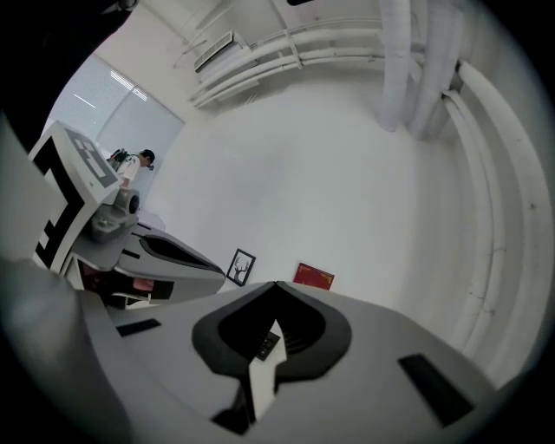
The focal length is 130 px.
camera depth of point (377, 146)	61.8 centimeters
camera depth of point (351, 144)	69.6 centimeters
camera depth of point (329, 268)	57.3 centimeters
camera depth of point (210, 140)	148.6 centimeters
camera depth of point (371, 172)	60.2 centimeters
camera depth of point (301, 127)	90.9 centimeters
